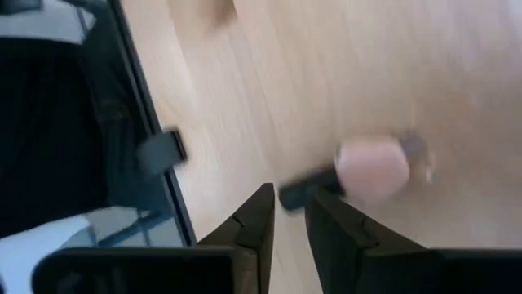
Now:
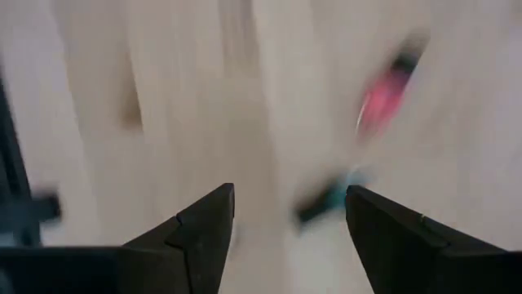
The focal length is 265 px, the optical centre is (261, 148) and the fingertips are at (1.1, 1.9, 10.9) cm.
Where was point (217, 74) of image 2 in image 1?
out of view
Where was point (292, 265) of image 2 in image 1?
out of view
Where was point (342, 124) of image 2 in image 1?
out of view
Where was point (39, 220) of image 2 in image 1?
[172, 162]
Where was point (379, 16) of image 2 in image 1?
out of view
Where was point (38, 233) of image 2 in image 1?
[174, 175]
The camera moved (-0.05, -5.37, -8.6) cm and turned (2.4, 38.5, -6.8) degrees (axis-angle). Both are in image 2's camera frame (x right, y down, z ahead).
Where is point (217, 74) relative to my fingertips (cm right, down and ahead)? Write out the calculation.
In image 1: out of view, so can't triangulate
Estimated depth ≈ 19.1 cm
Right of the camera = (x - centre x) * depth / focal length = (217 - 261) * 19.1 / 265 = -3.2 cm
Down from the camera = (y - centre y) * depth / focal length = (74 - 148) * 19.1 / 265 = -5.3 cm
Offset = (right, down, depth) - fingertips = (-3.2, -5.3, 19.1) - (1.1, 1.9, 10.9) = (-4.3, -7.2, 8.2) cm
Is that point where the fingertips would close? no
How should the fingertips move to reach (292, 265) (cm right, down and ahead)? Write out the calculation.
In image 1: out of view, so can't triangulate
Estimated depth ≈ 20.4 cm
Right of the camera = (x - centre x) * depth / focal length = (292 - 261) * 20.4 / 265 = 2.4 cm
Down from the camera = (y - centre y) * depth / focal length = (265 - 148) * 20.4 / 265 = 9.0 cm
Offset = (right, down, depth) - fingertips = (2.4, 9.0, 20.4) - (1.1, 1.9, 10.9) = (1.3, 7.1, 9.5) cm
Is that point where the fingertips would close? no
